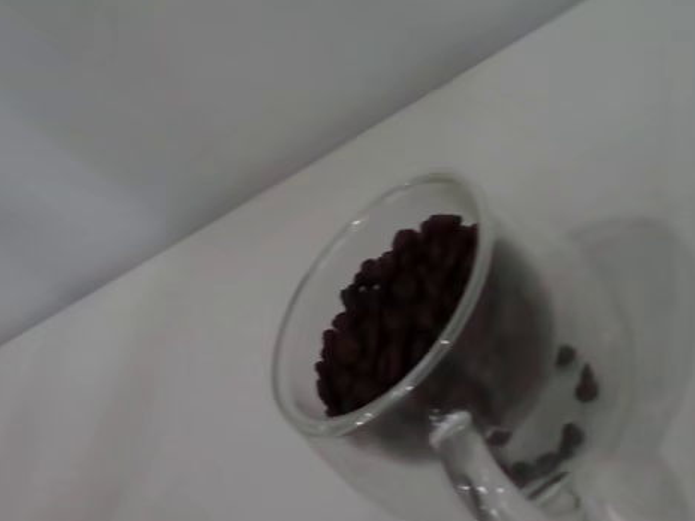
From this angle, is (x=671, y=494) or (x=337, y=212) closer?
(x=671, y=494)

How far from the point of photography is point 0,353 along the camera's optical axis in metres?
0.88

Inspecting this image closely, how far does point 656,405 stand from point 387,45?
0.29 meters

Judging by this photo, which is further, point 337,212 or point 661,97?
point 337,212

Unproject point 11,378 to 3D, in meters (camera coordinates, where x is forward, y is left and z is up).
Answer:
(0.806, 0.294, -0.103)

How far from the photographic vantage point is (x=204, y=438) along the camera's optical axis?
1.555 ft

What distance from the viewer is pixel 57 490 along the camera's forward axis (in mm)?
585

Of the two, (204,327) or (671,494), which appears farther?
(204,327)

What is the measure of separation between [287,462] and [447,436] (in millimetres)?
182

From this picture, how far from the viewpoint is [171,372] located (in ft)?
1.81

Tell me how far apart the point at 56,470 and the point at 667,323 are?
451 mm

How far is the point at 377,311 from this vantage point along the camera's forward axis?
0.29 meters

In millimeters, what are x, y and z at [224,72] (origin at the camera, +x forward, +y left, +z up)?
(537, 72, 111)

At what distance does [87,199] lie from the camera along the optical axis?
2.159ft

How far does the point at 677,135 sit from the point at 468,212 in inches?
4.07

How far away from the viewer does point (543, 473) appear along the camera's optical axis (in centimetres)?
27.4

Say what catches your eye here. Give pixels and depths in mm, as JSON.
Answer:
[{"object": "beans", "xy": [395, 306], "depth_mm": 284}]

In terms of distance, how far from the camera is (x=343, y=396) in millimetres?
271
